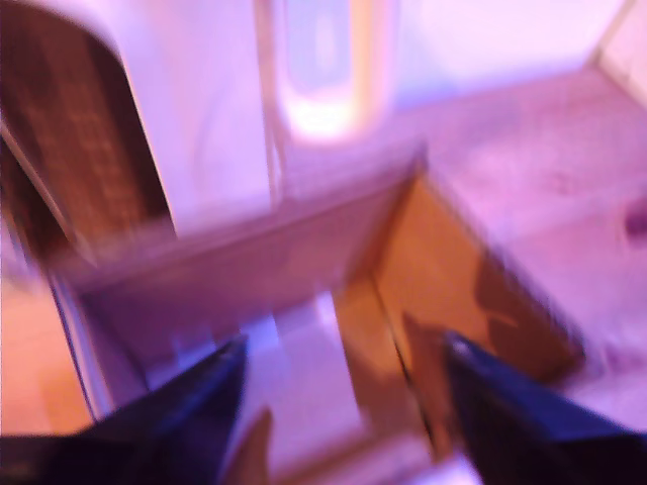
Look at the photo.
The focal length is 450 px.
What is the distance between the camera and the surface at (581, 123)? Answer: Around 44.0 cm.
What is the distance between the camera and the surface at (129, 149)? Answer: Around 22.9 cm.
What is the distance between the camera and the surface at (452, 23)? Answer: Around 45.2 cm.
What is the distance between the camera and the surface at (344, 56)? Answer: Around 25.0 cm.
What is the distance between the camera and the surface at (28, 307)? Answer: Around 30.7 cm.
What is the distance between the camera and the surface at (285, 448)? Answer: Around 26.5 cm.
